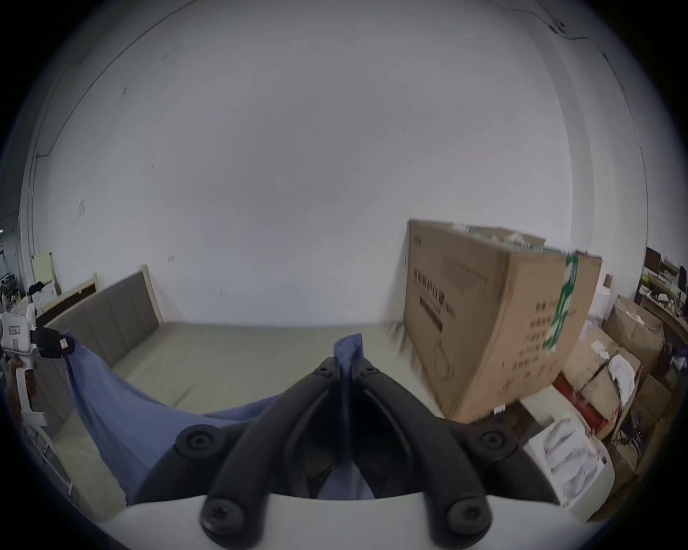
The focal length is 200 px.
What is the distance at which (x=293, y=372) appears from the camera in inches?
27.12

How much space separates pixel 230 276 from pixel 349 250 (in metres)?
0.605

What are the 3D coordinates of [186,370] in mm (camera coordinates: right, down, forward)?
(-655, 397, 622)

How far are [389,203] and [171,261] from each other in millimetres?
1200

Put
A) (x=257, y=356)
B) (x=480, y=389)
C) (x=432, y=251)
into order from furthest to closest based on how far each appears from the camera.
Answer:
(x=257, y=356) → (x=432, y=251) → (x=480, y=389)

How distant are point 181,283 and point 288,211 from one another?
0.766 metres

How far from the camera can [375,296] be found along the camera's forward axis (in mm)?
966

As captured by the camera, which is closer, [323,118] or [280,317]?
[323,118]

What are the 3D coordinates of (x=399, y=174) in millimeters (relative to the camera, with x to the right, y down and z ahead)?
(236, -432, 788)

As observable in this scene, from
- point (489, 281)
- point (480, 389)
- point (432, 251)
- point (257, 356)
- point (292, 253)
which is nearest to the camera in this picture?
point (489, 281)

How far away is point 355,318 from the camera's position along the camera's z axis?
3.276 ft

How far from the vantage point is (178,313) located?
97.7cm

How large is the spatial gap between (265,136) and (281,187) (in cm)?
26.0

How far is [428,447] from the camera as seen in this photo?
4.2 centimetres

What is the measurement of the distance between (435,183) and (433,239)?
355 millimetres

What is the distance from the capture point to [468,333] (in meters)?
0.420

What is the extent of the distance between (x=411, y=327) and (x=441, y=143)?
0.857 metres

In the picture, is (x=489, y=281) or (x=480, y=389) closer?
(x=489, y=281)

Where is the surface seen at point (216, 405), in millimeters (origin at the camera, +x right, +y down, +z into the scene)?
(-422, 431, 497)

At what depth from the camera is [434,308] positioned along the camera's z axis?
0.627 m

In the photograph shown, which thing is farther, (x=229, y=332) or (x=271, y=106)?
(x=229, y=332)

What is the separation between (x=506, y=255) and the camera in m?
0.293

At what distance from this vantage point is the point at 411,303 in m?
0.882
